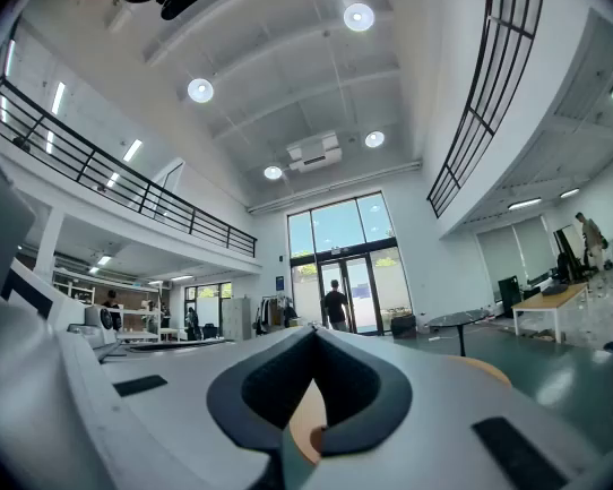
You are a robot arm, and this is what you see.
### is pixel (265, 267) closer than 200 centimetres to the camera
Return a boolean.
False

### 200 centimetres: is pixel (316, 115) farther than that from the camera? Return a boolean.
True

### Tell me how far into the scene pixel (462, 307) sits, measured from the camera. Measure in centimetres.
Around 314.5 centimetres.

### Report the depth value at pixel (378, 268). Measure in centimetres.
Around 446.6 centimetres.

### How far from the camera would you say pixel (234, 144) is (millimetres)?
Around 4320 millimetres.

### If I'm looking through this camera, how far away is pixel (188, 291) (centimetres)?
Around 641.8 centimetres.

